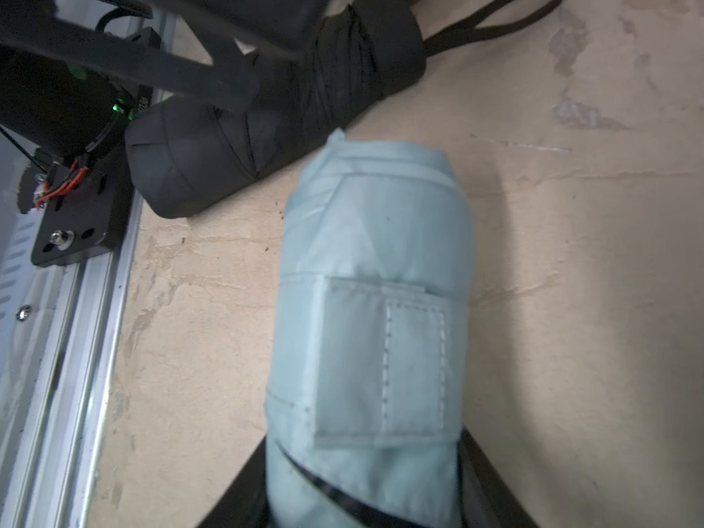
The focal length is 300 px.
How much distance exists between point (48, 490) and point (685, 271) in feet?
0.955

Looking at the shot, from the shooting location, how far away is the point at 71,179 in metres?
0.222

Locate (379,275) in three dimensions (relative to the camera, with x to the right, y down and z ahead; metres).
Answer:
(0.006, 0.002, 0.063)

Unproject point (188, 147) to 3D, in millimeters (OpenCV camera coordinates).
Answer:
(-79, -53, 150)

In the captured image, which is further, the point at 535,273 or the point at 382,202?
the point at 535,273

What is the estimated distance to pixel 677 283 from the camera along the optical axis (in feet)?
0.305

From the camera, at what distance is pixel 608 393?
91mm

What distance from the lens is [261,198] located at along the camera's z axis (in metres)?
0.169

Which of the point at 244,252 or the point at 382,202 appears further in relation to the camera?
the point at 244,252

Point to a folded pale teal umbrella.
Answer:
(371, 297)

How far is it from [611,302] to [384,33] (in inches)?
5.37

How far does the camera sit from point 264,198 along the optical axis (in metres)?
0.168

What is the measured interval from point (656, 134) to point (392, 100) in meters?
0.112

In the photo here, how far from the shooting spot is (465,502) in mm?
65

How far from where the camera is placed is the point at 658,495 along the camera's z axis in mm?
80

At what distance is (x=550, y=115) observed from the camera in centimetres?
12.5

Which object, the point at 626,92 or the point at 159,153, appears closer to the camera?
the point at 626,92

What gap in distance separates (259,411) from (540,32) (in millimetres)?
210
